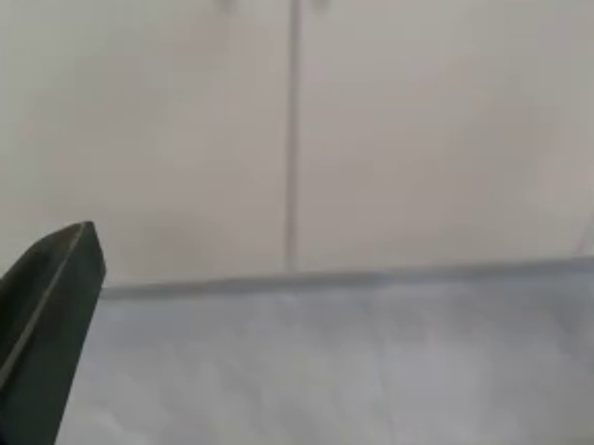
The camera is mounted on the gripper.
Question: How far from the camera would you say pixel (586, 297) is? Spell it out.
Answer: one thousand forty-one millimetres

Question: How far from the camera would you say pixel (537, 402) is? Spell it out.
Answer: nine hundred twenty-two millimetres

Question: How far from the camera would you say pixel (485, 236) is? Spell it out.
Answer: eight hundred eighty-four millimetres

